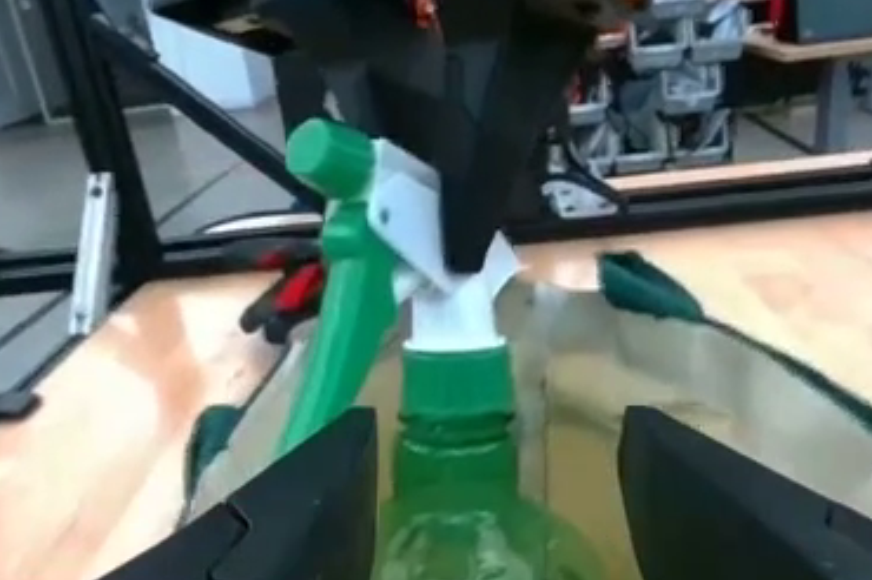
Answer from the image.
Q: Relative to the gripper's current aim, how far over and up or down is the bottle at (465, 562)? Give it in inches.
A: 0.0 in left, 2.4 in down.
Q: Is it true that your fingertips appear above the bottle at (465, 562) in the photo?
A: Yes.
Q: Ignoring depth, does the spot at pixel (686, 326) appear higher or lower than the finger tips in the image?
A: Higher.
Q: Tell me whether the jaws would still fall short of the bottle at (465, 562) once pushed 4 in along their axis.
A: No.
